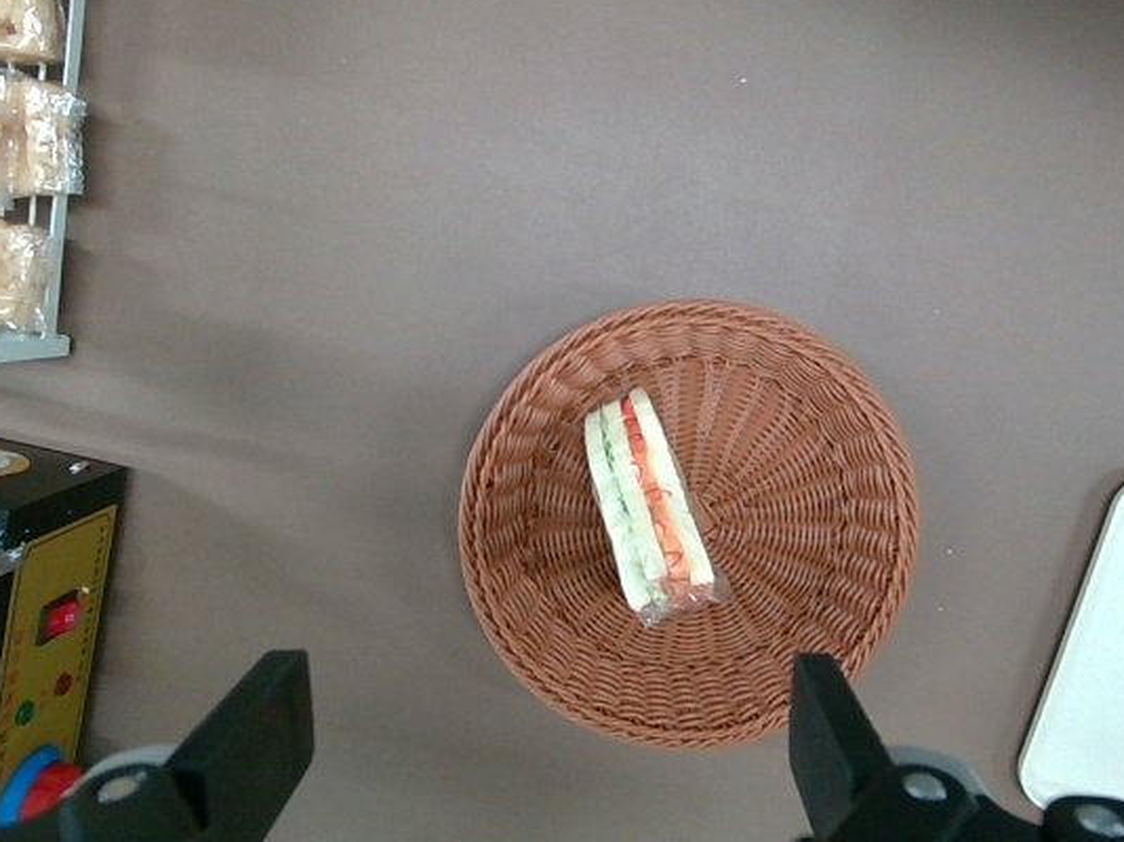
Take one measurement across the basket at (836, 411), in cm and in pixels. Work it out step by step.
True span ≈ 29.2 cm
Opposite edges: (503, 658), (870, 383)
Span in the image = sqrt((870 - 503)^2 + (658 - 383)^2) = 459 px
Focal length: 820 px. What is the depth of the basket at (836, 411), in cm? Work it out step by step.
Depth = focal length * true span / span in the image = 820 * 29.2 / 459 = 52.2 cm
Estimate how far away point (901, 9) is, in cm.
53.3
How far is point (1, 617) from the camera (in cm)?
44.9
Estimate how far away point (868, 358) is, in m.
0.563
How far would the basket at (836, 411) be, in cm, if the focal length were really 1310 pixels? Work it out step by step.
Depth = focal length * true span / span in the image = 1310 * 29.2 / 459 = 83.3 cm
